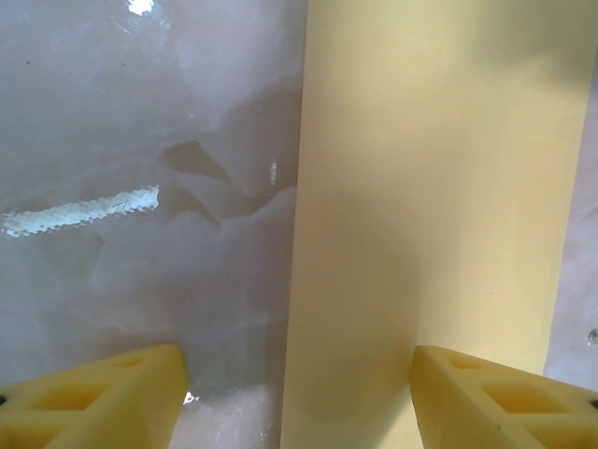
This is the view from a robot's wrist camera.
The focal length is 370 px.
**What's the depth of the point at (160,256) in this frame?**
3.5 inches

**Which one is closer to the lens, the point at (449,339) or the point at (165,402), in this image?**
the point at (165,402)

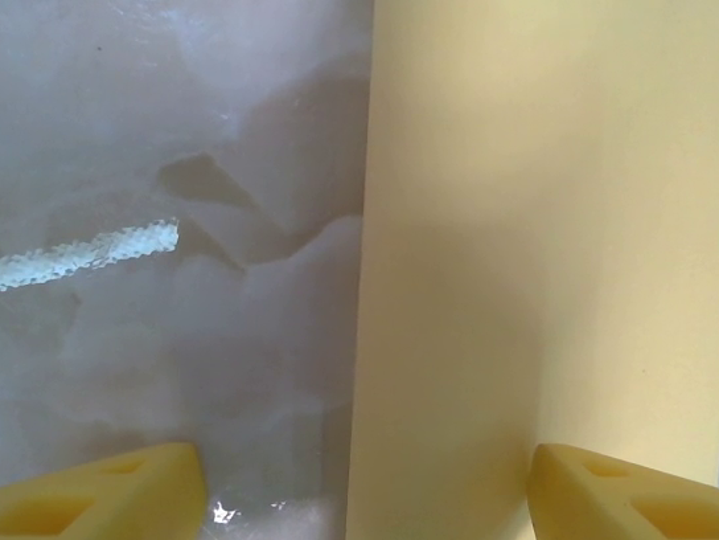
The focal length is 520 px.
**What's the depth of the point at (440,62) in this frame?**
3.4 inches

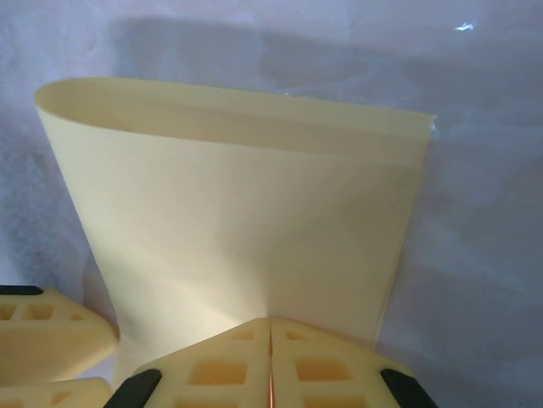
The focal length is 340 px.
**What's the depth of the point at (372,263) in this frame?**
2.8 inches

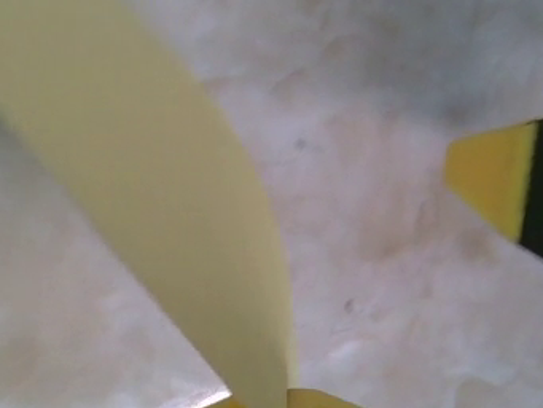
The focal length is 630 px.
**What's the depth of the point at (282,11) in this frame?**
9.5 inches

